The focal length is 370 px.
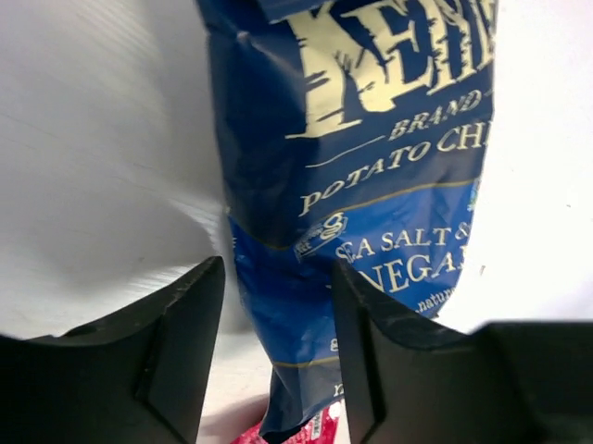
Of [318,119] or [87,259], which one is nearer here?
[318,119]

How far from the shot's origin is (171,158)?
0.423 ft

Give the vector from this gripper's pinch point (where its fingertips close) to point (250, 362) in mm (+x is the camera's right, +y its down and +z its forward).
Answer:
(-16, 59, 50)

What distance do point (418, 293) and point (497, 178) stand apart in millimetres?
130

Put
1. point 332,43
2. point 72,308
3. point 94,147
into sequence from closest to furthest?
point 332,43 < point 94,147 < point 72,308

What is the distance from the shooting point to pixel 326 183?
11.5 cm

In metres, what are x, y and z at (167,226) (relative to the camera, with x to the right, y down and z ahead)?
(-0.047, 0.000, 0.140)

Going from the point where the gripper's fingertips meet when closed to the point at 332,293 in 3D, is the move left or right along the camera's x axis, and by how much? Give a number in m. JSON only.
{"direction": "right", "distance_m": 0.022}

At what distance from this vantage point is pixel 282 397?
0.15m

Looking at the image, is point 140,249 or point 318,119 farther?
point 140,249

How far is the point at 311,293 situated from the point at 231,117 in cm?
7.1

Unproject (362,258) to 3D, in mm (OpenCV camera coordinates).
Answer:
(29, 13, 142)

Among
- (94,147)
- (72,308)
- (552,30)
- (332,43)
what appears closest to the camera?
(332,43)

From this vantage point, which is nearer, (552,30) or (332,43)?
(332,43)

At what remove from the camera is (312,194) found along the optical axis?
0.12 metres

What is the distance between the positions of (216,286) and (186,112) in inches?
2.45

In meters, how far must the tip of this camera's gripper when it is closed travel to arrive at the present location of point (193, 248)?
0.04

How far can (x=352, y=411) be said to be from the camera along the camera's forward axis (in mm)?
98

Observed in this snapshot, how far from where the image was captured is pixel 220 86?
100mm

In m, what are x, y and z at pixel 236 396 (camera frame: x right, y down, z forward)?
(-0.030, 0.098, 0.207)

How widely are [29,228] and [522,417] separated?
135mm

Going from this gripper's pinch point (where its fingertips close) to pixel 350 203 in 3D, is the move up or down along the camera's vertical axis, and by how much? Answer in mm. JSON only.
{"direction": "up", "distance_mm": 24}

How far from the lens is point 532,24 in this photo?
0.630 feet

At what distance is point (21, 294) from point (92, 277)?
0.02 metres

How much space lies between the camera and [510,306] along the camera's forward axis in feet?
1.20

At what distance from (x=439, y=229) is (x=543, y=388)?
13.5cm

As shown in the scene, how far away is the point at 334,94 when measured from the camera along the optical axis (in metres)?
0.10
